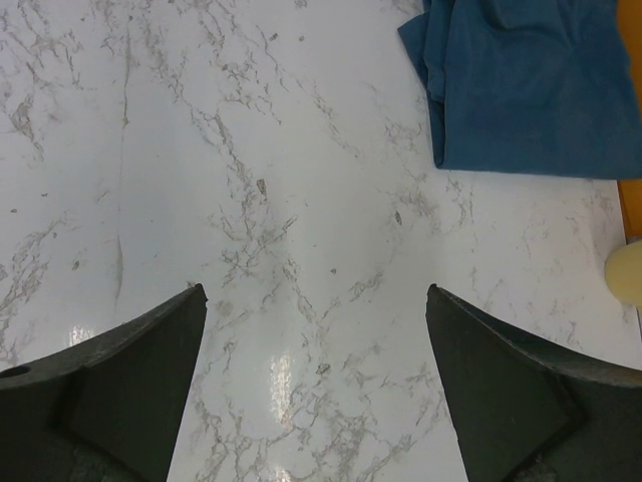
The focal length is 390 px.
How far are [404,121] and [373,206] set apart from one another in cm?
9.5

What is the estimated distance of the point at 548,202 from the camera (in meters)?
0.414

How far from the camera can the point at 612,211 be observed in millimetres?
435

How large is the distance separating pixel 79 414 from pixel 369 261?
0.295 m

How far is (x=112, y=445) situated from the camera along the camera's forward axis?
84 millimetres

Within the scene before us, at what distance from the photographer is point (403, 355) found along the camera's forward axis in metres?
0.346

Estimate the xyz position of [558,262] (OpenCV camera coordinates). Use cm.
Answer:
(24.9, 2.2, 40.5)

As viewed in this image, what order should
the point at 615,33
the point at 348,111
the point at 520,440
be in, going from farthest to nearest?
the point at 615,33 > the point at 348,111 > the point at 520,440

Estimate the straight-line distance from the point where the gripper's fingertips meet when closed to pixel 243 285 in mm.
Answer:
183

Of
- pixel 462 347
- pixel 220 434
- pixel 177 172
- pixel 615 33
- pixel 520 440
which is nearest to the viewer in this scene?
pixel 520 440

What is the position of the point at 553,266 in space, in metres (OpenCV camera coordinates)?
(0.242, 0.026, 0.402)

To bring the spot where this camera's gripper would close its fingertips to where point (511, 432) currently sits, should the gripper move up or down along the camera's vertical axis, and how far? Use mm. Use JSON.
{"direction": "down", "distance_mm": 21}

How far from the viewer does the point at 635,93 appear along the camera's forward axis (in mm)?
418

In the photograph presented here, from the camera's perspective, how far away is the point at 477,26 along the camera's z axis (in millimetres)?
386

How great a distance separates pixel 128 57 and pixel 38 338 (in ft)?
0.766

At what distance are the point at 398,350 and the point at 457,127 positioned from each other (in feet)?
0.694

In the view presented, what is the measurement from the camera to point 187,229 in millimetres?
317

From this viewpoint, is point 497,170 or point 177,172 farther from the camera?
point 497,170

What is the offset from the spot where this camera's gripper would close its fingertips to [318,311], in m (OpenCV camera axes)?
(0.001, 0.039, 0.184)

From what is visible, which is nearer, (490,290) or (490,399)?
(490,399)

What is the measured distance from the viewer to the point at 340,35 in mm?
382

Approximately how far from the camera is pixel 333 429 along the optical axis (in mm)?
321

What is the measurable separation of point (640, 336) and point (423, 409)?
0.879ft

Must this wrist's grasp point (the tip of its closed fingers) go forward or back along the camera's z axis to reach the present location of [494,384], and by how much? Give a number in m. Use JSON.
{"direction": "back", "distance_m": 0.056}

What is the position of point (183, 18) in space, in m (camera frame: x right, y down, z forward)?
(-0.121, -0.198, 0.344)

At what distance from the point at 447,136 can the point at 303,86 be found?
5.55 inches

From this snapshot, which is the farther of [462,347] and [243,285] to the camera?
[243,285]
